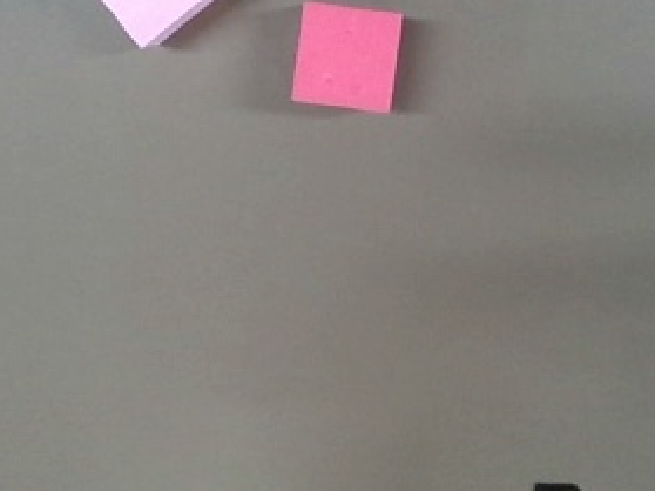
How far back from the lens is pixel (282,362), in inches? 25.6
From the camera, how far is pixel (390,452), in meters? 0.665
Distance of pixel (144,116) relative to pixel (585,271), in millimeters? 320
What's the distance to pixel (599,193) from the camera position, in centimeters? 61.8
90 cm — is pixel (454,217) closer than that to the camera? Yes
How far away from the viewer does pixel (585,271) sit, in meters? 0.631
